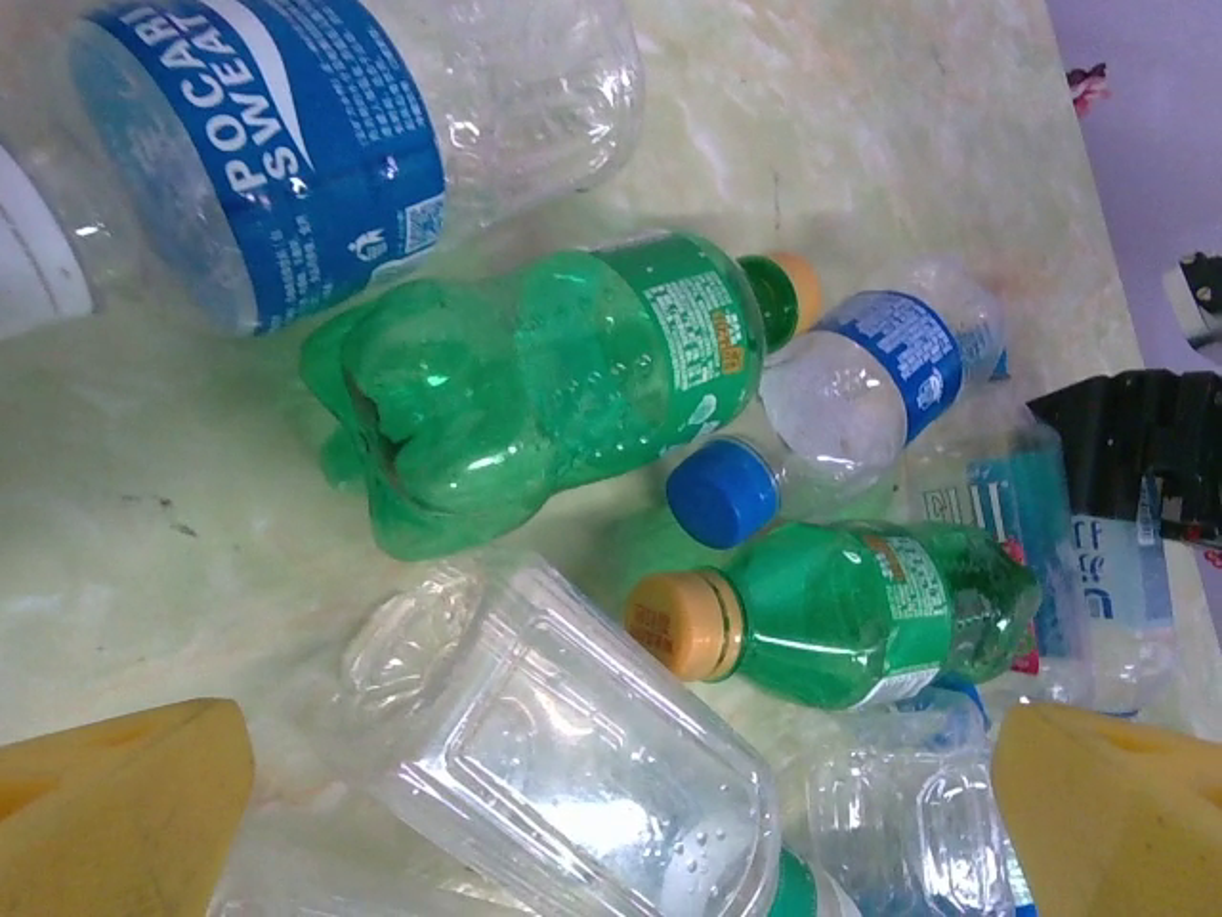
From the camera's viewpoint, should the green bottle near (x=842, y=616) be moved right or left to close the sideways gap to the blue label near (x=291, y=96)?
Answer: left
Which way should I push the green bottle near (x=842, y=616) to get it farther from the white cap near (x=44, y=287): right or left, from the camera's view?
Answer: right
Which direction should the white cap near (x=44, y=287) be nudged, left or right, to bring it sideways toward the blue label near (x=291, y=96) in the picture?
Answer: right
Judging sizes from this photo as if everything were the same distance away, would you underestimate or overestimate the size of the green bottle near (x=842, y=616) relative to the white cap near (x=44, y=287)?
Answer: underestimate
